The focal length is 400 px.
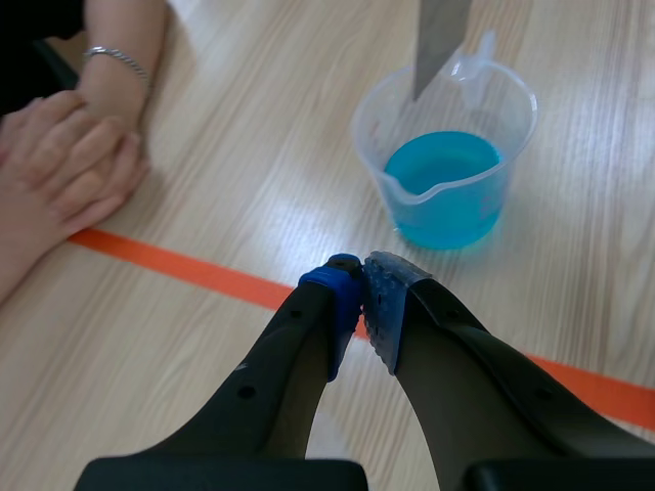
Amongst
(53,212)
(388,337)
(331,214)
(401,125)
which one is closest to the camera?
(388,337)

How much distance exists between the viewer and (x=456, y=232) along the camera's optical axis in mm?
243

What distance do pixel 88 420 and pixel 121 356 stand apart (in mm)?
47

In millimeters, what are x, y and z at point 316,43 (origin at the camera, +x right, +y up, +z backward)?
(-14, 214, -407)

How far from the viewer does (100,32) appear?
42.8 centimetres

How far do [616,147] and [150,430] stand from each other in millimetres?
364

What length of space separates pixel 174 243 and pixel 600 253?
308 mm

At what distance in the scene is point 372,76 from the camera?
36.4 centimetres

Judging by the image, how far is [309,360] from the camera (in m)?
0.081

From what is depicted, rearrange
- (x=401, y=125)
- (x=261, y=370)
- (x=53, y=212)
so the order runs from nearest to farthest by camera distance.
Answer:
(x=261, y=370) → (x=401, y=125) → (x=53, y=212)

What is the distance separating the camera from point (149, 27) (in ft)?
1.519

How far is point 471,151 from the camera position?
262mm

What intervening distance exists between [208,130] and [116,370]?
231 millimetres

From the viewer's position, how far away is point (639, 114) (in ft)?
0.900

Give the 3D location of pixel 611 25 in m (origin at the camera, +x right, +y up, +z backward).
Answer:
(0.223, 0.182, -0.316)

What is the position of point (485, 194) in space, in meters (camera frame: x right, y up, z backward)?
(0.081, 0.031, -0.210)

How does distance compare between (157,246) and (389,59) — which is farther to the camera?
(389,59)

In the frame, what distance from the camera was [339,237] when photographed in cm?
29.4

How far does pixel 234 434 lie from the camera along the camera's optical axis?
56 millimetres

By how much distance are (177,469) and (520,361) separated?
0.056 meters

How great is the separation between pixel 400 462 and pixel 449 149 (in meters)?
0.197

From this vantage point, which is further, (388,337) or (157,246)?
(157,246)

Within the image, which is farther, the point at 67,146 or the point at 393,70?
the point at 393,70
